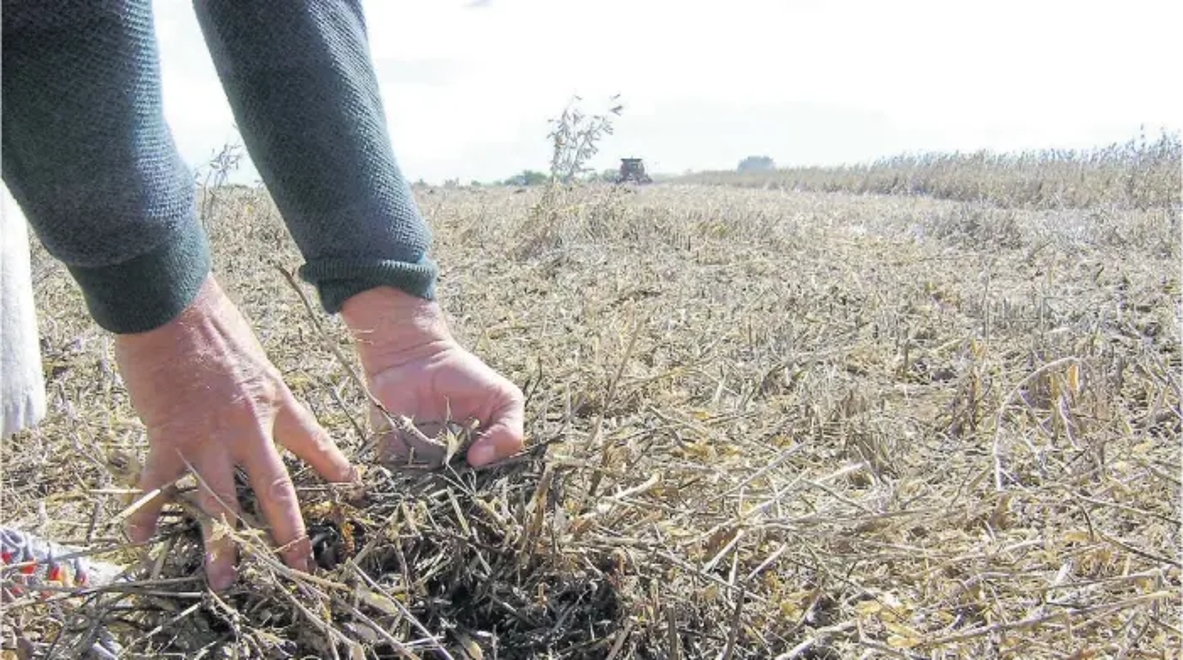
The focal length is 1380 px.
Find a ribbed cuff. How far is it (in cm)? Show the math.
Pixel: (147, 284)
Endpoints: (90, 311), (208, 254)
Size in the image = sqrt((208 - 90)^2 + (311 - 254)^2) = 131 px
Physical size ≈ 9.0 cm
Depth = focal length * physical size / size in the image = 1380 * 9.0 / 131 = 94.8 cm
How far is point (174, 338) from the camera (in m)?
0.956
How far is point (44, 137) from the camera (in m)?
0.917
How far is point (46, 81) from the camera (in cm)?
90.9
